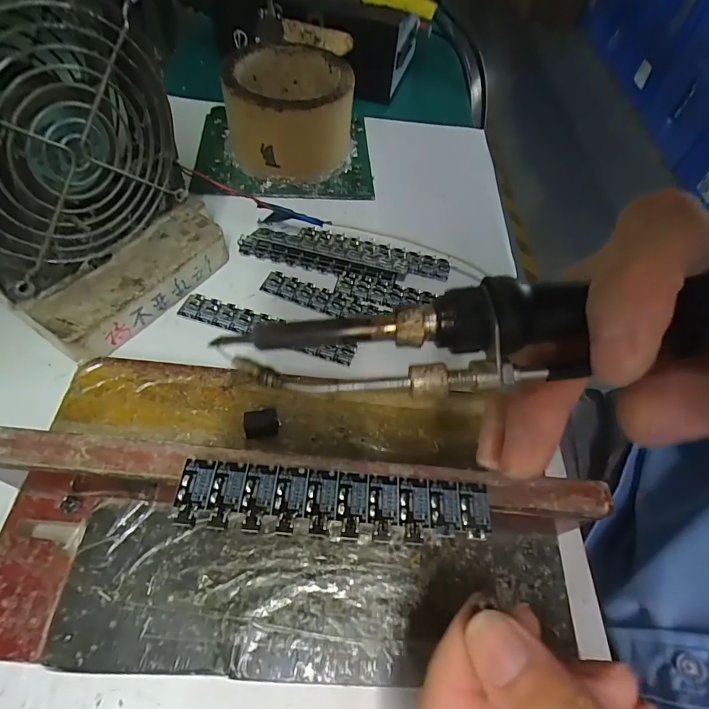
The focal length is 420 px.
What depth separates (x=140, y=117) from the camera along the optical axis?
0.212 meters

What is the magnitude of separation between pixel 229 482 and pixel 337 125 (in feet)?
0.890

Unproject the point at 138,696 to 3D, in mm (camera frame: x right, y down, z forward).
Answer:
(-80, 128, 157)

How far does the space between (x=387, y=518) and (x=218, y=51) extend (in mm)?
478

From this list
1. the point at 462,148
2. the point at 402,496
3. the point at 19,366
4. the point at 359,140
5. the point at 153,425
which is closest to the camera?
the point at 402,496

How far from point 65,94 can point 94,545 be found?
190mm

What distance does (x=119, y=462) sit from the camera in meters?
0.147

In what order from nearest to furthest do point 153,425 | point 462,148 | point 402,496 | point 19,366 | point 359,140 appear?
point 402,496 → point 153,425 → point 19,366 → point 359,140 → point 462,148

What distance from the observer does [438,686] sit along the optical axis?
0.118 meters

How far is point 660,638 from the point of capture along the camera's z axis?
21.2 cm

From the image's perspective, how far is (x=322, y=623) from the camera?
0.163 meters

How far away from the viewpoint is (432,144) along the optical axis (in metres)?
0.411

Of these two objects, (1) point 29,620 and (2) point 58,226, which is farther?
(2) point 58,226

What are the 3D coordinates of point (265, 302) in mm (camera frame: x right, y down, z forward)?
(-56, -33, 264)

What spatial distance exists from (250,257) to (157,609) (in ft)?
0.673

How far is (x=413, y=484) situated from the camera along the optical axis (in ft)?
0.495

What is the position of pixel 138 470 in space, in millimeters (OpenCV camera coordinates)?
(-75, 40, 146)

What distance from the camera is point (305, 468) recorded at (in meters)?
0.151

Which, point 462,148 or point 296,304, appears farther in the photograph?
point 462,148

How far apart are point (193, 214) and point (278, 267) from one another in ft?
0.200

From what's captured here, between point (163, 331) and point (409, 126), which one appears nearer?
point (163, 331)

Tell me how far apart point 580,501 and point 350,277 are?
184 mm

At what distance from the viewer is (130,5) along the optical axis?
0.181 meters
